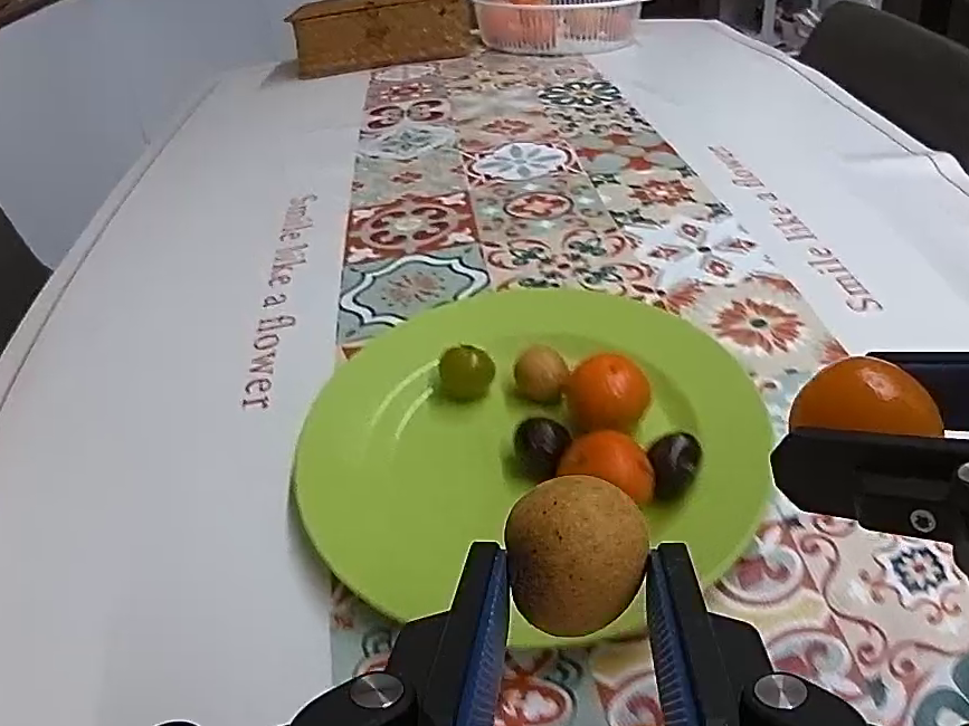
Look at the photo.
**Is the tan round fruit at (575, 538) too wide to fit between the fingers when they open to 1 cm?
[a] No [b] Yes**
[b]

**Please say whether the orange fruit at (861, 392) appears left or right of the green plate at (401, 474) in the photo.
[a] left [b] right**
[b]

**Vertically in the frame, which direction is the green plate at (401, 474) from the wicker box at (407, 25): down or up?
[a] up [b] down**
[b]

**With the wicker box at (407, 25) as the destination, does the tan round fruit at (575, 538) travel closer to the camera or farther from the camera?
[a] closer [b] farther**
[b]

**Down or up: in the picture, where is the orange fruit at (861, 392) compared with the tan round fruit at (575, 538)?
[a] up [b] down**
[a]

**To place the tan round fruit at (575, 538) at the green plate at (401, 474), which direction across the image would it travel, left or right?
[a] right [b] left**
[b]

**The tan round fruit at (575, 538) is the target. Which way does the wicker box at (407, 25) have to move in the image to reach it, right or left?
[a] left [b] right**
[b]

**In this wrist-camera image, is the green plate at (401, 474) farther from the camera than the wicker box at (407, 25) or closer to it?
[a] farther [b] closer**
[b]

